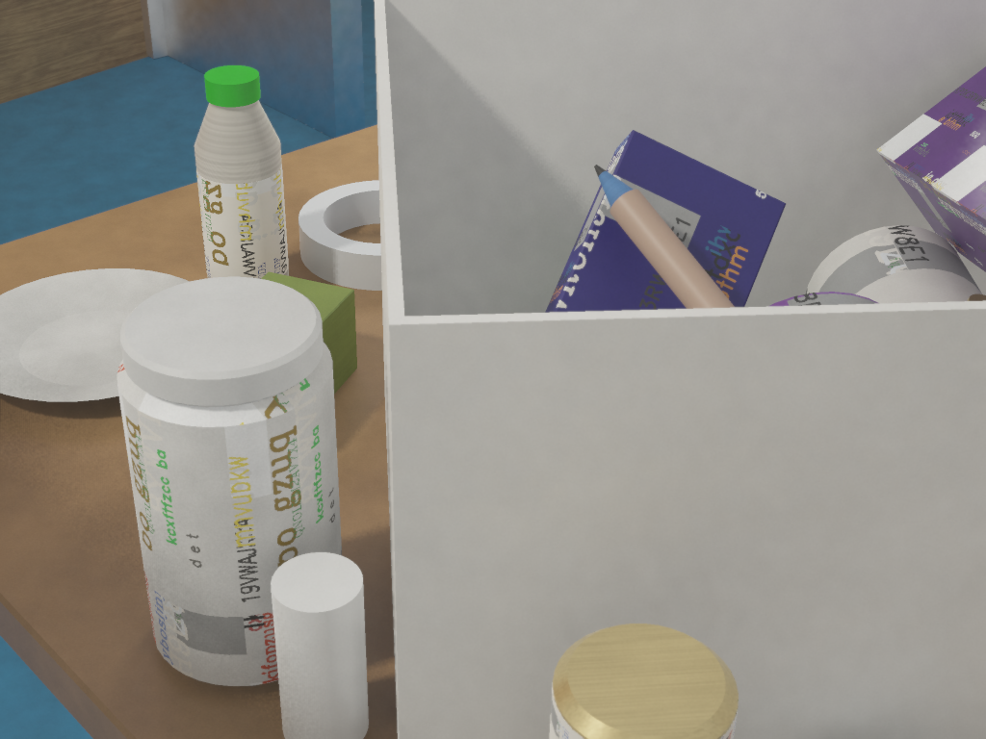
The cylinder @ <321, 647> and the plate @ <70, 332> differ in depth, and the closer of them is the cylinder.
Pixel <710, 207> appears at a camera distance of 56.2 cm.
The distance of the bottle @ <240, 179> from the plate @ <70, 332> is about 13.0 cm.
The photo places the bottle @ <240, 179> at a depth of 80.9 cm.
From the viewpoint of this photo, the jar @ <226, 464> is 52.5 cm away.
